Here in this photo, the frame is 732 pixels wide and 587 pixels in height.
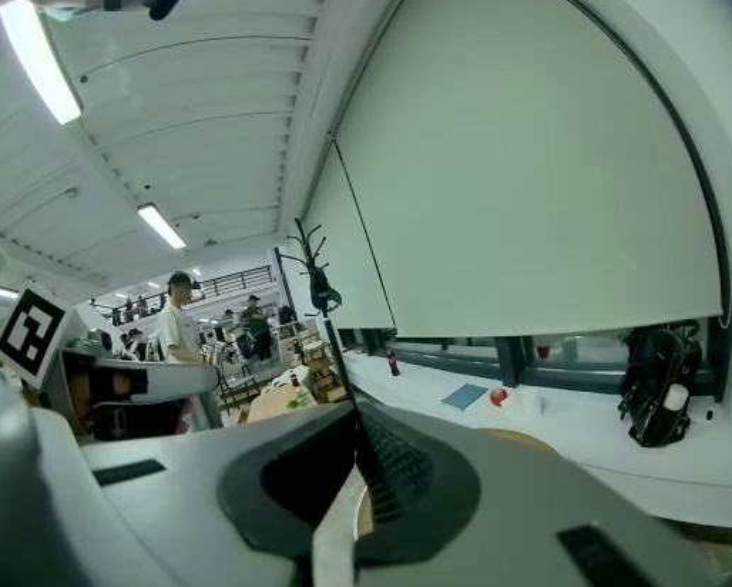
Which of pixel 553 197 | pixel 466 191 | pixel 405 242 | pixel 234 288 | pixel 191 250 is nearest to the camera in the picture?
pixel 553 197

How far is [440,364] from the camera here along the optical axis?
4.833ft

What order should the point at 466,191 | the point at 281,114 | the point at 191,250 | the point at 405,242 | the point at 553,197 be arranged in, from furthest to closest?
the point at 191,250 > the point at 281,114 > the point at 405,242 > the point at 466,191 > the point at 553,197

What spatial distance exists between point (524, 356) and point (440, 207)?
0.884 meters

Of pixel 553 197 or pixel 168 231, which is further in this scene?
pixel 168 231

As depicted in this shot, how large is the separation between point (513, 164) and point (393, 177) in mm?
738

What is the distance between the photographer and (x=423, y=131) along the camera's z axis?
946 millimetres

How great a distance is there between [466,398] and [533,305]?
0.565m

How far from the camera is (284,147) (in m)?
2.076

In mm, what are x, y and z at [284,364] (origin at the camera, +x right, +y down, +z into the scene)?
(-1546, 1329, 3809)

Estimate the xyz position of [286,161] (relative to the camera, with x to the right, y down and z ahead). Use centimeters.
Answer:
(-91.2, -154.1, 221.9)

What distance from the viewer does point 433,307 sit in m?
1.245

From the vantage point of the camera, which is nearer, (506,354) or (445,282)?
(506,354)

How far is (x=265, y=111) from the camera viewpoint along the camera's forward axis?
60.58 inches

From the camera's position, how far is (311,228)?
2.971m

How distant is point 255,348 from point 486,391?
4.523 m

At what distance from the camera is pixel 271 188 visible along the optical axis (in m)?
2.699

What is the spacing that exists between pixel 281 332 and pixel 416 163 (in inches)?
157.04

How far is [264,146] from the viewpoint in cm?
194.4

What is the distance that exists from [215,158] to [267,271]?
3.834m

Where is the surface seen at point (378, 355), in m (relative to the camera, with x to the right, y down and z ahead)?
(0.133, 0.674, 2.291)

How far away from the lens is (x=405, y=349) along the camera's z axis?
2.052m
